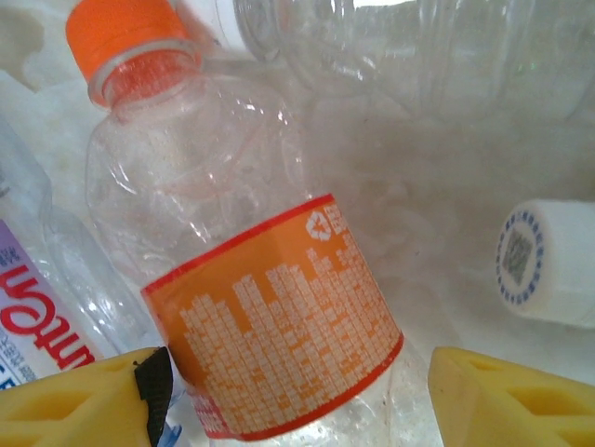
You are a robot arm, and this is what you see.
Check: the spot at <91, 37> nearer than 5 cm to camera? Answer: no
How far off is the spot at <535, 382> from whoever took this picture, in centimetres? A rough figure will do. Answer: 7 cm
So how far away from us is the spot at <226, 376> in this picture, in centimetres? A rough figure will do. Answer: 8 cm
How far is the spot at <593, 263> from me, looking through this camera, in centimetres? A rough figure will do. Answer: 8 cm
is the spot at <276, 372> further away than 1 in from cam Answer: yes
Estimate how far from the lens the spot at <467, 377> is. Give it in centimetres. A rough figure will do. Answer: 7 cm
